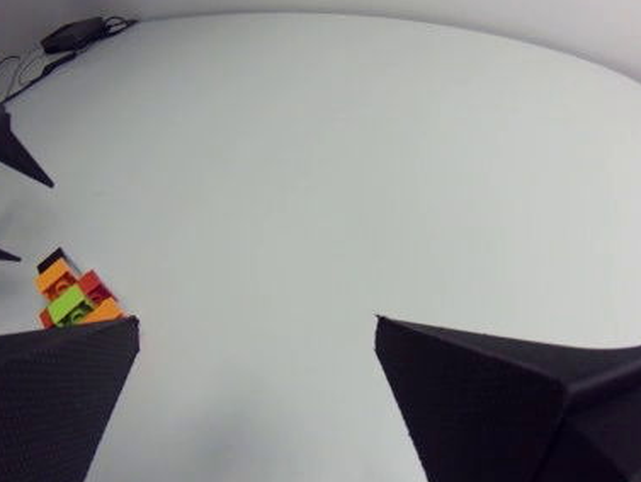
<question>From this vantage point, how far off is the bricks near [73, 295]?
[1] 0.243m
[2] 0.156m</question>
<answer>1</answer>
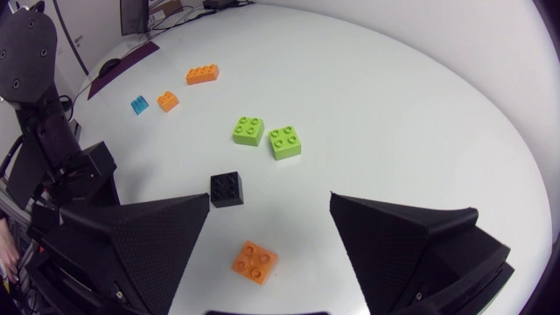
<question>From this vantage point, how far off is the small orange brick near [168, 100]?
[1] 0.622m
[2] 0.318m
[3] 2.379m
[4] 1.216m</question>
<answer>2</answer>
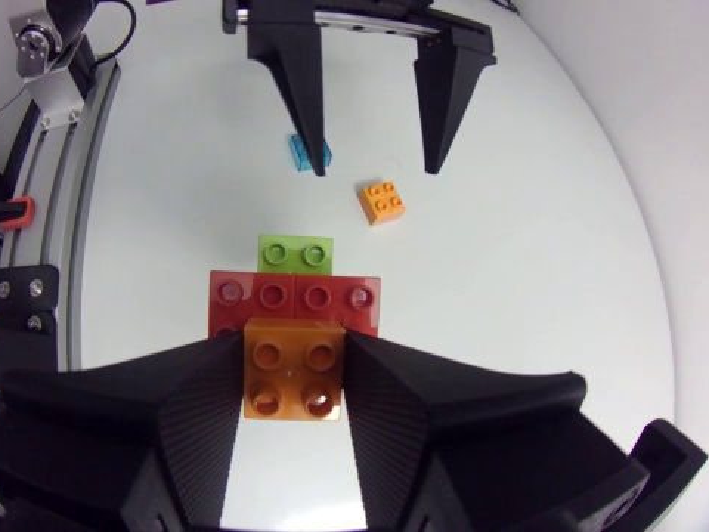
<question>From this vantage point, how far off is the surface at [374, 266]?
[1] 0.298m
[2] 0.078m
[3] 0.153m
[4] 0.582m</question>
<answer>1</answer>
